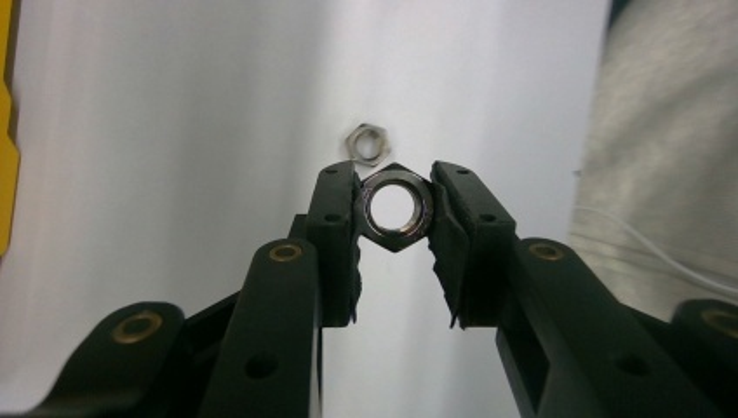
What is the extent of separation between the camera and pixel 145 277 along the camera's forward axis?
0.200m

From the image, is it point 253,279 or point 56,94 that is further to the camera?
point 56,94

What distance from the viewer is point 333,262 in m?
0.084

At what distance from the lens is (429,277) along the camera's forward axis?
0.709 feet

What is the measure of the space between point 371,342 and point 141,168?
0.511 ft

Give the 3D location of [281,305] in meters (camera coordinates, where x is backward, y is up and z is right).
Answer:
(-0.063, -0.016, -0.015)

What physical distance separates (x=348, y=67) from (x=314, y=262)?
0.155 m

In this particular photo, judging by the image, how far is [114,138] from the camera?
0.194m

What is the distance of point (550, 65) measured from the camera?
0.699 feet

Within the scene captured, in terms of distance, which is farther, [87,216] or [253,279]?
[87,216]

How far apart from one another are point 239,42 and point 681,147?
0.273m

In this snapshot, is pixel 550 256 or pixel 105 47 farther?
pixel 105 47

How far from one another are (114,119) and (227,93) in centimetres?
5.9

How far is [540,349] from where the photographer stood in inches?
2.91

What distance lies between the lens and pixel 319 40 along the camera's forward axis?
201 mm

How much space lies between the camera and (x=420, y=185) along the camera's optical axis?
0.101 meters

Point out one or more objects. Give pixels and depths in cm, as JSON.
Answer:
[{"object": "held nut", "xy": [395, 241], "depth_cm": 10.2}, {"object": "hex nut", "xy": [397, 208], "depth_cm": 21.1}]

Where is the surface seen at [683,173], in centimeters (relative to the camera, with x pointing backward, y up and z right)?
(-23.5, 2.3, 19.7)
